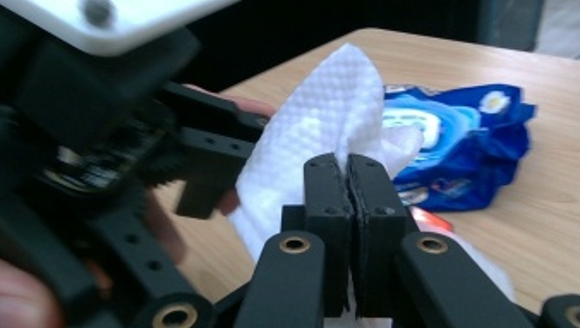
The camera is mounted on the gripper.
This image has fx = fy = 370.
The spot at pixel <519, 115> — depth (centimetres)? about 27.3 centimetres
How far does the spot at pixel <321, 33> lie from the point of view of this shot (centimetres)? about 139.4 centimetres
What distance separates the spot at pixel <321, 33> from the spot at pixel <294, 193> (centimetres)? about 136.9 centimetres
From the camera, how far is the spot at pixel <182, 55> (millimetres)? about 93 millimetres
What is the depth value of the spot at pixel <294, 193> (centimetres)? about 12.5 centimetres
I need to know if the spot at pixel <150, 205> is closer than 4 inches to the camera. no
